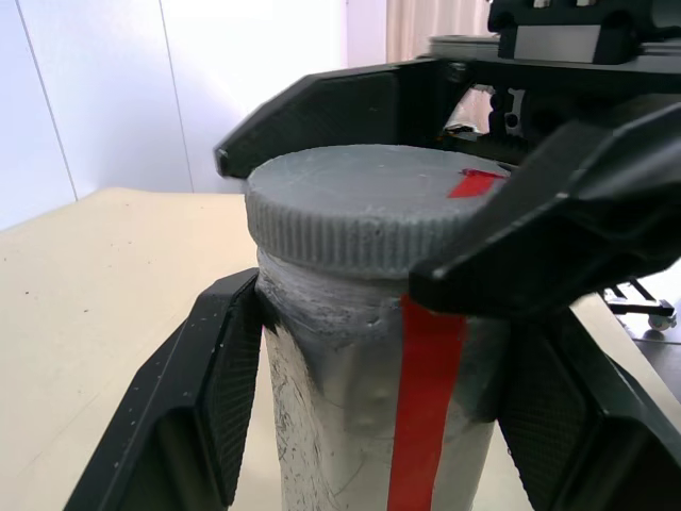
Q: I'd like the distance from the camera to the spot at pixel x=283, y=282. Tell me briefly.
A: Measured from the camera, the spot at pixel x=283, y=282 is 7.1 cm away.
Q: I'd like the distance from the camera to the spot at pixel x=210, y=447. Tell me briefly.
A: Measured from the camera, the spot at pixel x=210, y=447 is 6.2 cm away.
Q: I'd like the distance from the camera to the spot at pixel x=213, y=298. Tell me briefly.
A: Measured from the camera, the spot at pixel x=213, y=298 is 7.9 cm away.
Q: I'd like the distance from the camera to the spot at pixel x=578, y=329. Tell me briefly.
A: Measured from the camera, the spot at pixel x=578, y=329 is 6.9 cm away.
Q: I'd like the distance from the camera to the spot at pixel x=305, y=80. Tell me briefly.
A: Measured from the camera, the spot at pixel x=305, y=80 is 9.0 cm away.
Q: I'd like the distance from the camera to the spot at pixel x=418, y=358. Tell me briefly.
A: Measured from the camera, the spot at pixel x=418, y=358 is 6.7 cm away.
